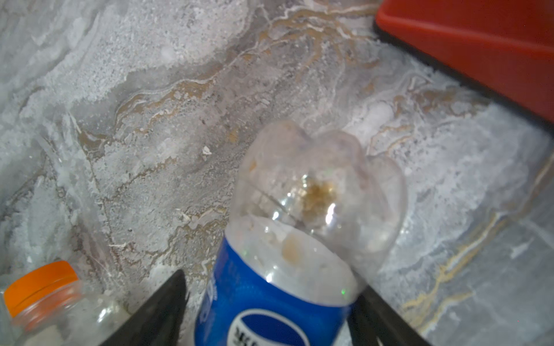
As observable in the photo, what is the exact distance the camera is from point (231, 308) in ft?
0.211

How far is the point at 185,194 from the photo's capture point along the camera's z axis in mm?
133

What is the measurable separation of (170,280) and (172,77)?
0.392 ft

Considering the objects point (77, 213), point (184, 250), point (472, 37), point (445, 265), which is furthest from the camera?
point (77, 213)

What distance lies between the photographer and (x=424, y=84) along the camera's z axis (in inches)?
3.86

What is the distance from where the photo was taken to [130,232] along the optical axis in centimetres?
14.5

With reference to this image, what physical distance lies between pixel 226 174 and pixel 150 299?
7.0 centimetres

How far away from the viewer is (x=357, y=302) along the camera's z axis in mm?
80

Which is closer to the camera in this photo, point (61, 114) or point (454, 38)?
point (454, 38)

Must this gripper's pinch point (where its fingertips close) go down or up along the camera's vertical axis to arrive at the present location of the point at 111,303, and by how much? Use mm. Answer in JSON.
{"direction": "down", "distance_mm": 47}

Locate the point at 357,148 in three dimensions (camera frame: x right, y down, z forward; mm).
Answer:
(51, -11, 105)

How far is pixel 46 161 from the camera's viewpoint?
168 mm

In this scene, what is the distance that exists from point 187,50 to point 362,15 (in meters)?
0.109

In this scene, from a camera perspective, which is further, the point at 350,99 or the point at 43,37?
the point at 43,37

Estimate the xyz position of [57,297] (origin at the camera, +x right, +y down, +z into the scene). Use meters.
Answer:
(-0.129, 0.076, 0.121)

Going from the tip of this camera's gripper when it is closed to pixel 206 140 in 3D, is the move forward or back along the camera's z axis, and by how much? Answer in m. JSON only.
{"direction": "forward", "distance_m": 0.035}

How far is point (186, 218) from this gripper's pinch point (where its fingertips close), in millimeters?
67

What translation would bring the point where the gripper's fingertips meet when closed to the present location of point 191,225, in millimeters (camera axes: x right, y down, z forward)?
(-48, -15, 38)

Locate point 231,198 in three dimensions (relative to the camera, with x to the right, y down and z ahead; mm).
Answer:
(-20, 17, 125)

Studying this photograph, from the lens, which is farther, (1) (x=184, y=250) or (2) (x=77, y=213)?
(2) (x=77, y=213)

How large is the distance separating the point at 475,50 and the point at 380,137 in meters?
0.044

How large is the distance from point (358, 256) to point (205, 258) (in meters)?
0.094

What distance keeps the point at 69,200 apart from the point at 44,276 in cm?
6.0

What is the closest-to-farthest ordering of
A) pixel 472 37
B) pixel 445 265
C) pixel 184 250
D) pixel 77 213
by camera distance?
pixel 472 37
pixel 445 265
pixel 184 250
pixel 77 213

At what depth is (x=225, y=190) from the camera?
12.6 centimetres

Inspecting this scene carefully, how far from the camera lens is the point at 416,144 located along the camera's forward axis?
3.90 inches

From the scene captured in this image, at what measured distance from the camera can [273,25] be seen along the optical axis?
0.385ft
